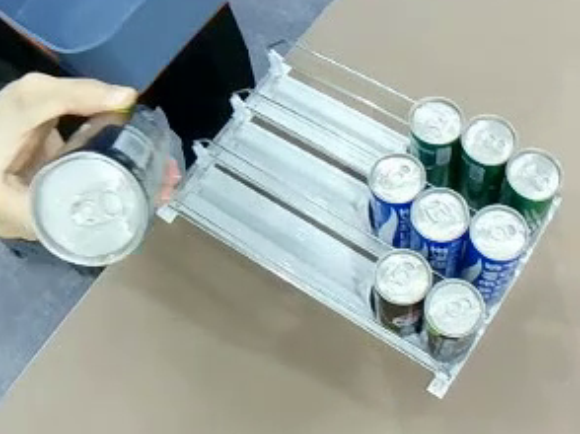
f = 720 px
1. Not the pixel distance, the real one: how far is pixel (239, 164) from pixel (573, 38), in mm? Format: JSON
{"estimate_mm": 450}
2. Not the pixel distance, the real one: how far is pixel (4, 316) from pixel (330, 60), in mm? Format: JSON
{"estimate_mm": 1303}
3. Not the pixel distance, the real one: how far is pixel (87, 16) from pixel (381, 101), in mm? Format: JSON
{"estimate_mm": 362}
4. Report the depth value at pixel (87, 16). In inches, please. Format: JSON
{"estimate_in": 25}
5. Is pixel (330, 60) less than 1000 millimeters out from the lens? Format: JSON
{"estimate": true}
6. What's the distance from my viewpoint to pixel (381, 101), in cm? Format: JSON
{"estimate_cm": 83}
